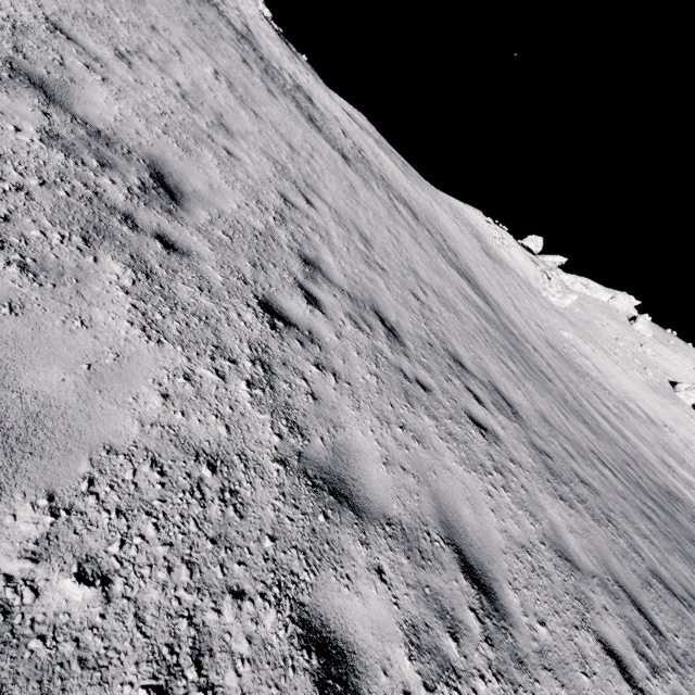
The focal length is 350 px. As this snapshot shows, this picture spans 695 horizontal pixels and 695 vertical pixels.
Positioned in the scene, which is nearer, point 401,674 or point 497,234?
point 401,674

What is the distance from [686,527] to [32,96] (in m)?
21.3

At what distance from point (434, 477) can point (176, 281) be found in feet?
11.7

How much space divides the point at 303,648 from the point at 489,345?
10.9m

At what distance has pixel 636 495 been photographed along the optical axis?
11133 mm

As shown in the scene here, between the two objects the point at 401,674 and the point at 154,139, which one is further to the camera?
the point at 154,139

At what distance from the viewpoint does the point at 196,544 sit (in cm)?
202

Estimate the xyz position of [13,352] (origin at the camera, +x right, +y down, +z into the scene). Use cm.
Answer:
(-199, 3, 207)

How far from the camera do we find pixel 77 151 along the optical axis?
12.6 ft

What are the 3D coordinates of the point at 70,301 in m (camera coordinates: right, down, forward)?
(-2.03, -0.34, 2.54)

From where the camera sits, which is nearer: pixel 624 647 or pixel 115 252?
pixel 115 252

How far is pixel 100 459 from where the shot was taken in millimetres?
1996

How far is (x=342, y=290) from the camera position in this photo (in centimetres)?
627

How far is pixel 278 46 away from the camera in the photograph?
2736 centimetres

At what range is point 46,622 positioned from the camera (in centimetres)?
147

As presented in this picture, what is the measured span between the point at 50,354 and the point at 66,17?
23.6 feet

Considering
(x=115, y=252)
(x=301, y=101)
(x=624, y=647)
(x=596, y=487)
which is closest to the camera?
(x=115, y=252)

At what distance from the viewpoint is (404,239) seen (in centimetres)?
1325

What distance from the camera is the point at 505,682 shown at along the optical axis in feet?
9.10

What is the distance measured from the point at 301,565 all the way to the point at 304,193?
8.07 metres

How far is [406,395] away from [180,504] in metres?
3.52

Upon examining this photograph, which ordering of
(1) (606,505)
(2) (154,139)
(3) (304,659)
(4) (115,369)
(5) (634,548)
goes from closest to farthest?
1. (3) (304,659)
2. (4) (115,369)
3. (2) (154,139)
4. (5) (634,548)
5. (1) (606,505)

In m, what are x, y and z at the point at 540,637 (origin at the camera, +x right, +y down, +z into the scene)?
(1.89, 2.84, 3.40)
